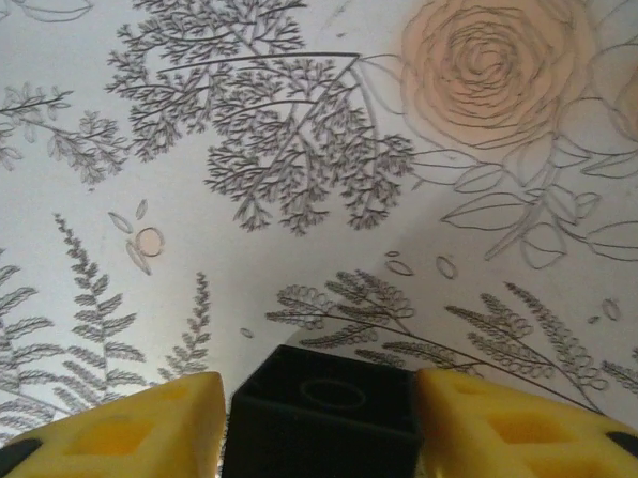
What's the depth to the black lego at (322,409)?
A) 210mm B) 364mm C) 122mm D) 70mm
D)

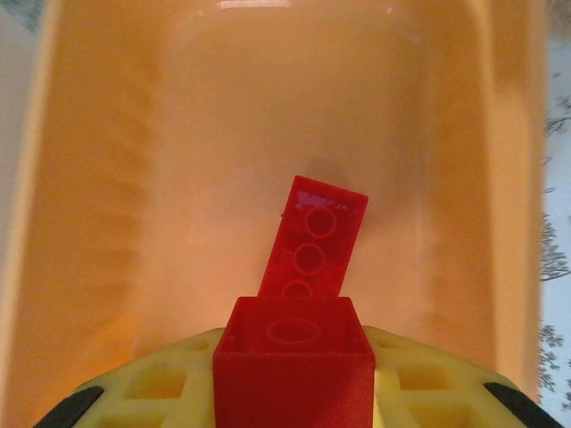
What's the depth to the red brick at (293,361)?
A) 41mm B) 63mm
B)

